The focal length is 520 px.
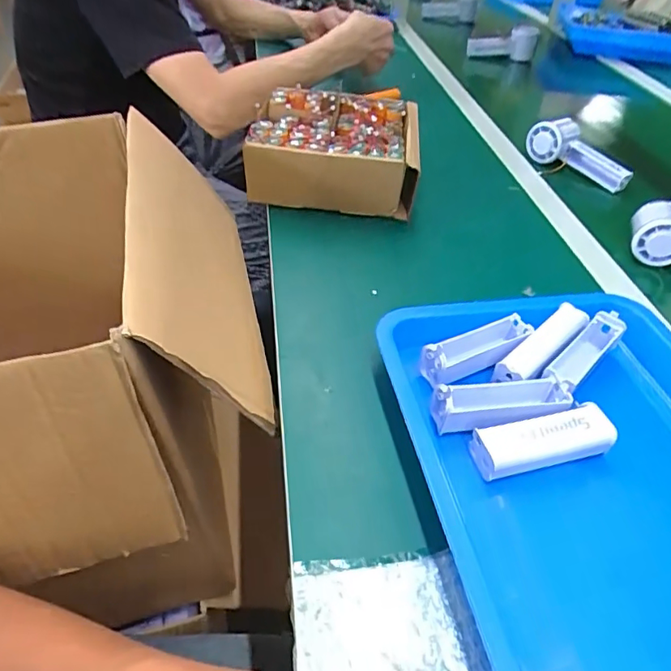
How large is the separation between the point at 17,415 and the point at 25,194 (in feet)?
1.33

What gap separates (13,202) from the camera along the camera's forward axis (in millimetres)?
613

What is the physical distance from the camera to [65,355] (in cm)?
30.3

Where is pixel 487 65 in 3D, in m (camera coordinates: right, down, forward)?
(0.419, -0.745, 1.445)

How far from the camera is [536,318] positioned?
1.540 ft

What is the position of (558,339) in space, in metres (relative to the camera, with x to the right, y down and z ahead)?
(0.188, 0.004, 0.441)

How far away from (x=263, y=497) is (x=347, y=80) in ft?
2.55

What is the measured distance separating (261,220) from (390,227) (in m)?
0.48

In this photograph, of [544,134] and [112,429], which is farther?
[544,134]

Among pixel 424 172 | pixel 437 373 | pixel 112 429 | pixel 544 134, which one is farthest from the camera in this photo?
pixel 544 134

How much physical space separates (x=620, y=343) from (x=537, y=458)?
17.7cm

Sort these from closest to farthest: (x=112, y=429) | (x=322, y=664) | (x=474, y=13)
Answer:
1. (x=322, y=664)
2. (x=112, y=429)
3. (x=474, y=13)

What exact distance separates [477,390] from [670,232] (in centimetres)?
36.8

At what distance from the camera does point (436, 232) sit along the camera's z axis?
23.48 inches

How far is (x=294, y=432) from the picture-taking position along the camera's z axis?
1.376 feet

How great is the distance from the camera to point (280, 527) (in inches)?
24.19

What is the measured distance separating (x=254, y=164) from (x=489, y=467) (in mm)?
432

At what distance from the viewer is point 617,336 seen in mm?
468

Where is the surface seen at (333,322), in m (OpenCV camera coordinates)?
(-0.002, -0.012, 0.494)

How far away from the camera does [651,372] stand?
477 millimetres

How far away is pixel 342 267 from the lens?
558mm

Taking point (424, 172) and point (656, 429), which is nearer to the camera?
point (656, 429)

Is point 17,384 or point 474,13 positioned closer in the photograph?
point 17,384
